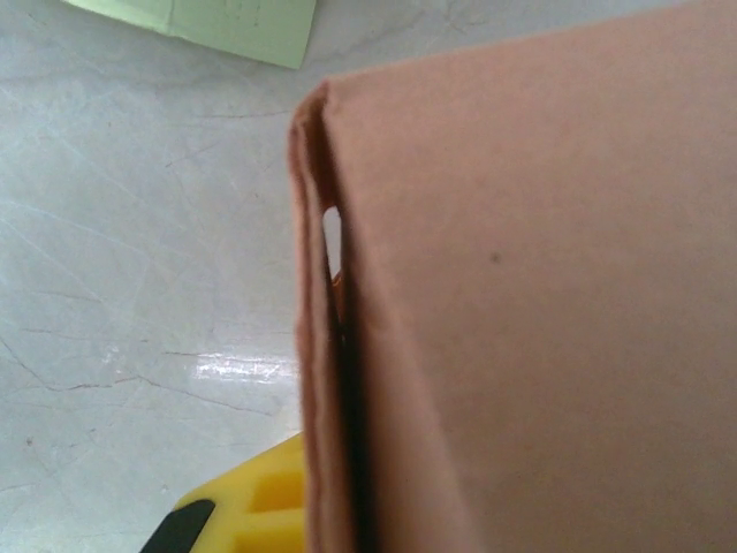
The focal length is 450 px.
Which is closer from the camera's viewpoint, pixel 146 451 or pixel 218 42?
pixel 218 42

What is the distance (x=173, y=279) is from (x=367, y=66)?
11.2cm

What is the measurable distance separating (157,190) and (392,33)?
0.343ft

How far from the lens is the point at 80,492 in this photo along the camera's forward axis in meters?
0.206

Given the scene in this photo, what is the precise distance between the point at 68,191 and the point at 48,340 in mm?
62

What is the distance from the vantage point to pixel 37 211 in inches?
6.46

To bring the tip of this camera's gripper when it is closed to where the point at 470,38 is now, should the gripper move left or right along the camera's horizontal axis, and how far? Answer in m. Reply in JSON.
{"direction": "right", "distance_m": 0.040}

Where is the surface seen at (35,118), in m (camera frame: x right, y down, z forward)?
(-0.113, -0.055, 0.154)

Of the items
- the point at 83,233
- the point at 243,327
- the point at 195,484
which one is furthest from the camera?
the point at 195,484

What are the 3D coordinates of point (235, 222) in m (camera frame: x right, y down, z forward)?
(-0.050, -0.022, 0.178)

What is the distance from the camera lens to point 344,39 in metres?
0.163

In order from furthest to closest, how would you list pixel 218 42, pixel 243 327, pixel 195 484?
pixel 195 484 → pixel 243 327 → pixel 218 42

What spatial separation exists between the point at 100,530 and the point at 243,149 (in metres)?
0.193

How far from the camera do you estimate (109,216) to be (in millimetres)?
169

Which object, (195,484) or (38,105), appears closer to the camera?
(38,105)

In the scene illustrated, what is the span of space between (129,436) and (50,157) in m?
0.121

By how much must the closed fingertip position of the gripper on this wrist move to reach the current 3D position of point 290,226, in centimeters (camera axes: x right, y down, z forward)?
(-2.9, -5.6, 8.9)

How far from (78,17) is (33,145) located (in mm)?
46

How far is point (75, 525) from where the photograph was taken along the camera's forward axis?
212mm

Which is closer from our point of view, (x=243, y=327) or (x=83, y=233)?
(x=83, y=233)

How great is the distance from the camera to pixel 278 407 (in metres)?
0.209

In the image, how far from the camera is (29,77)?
0.150m

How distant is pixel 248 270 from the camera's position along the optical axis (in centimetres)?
18.5

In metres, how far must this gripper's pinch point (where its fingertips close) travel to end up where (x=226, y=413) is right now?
0.131

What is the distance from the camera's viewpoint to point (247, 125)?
0.547 feet

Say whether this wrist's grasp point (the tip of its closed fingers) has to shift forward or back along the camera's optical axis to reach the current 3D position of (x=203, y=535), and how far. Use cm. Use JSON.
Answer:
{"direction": "back", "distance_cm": 3.8}

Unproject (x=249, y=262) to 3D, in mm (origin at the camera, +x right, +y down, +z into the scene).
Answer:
(-46, -6, 184)
